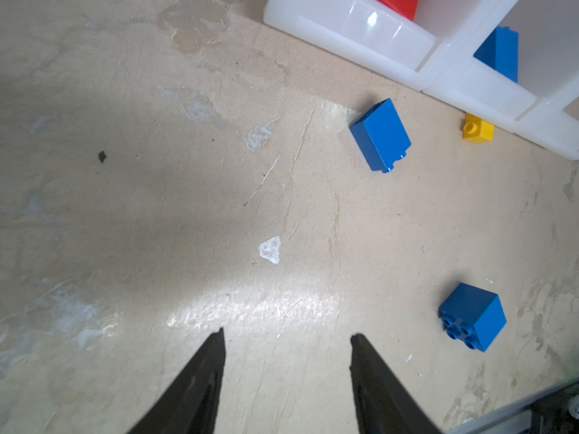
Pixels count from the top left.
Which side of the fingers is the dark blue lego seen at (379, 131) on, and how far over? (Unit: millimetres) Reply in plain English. To line the gripper up with the dark blue lego seen at (379, 131), it needs to move 67 millimetres right.
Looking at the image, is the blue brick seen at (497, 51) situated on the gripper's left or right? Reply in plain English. To line up with the blue brick seen at (497, 51), the gripper must shift right.
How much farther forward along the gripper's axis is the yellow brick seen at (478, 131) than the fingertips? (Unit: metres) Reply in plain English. To be level with the yellow brick seen at (478, 131), the gripper must still advance 0.165 metres.
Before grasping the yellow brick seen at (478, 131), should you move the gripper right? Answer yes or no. Yes
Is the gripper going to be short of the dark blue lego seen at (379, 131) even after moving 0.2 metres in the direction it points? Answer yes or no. No
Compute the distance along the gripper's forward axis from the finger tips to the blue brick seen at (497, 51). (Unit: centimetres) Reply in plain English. The blue brick seen at (497, 51) lies ahead of the gripper tips, along the gripper axis, by 16.2 centimetres.
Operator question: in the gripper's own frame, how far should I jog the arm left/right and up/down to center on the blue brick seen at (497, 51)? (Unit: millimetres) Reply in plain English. To line the gripper up with the blue brick seen at (497, 51) in its own frame, it should move 169 millimetres right and 106 millimetres up.
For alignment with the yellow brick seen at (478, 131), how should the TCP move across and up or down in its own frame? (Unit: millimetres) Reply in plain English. To center the yellow brick seen at (478, 131) on the tool axis, the gripper moves 176 millimetres right and 48 millimetres up.
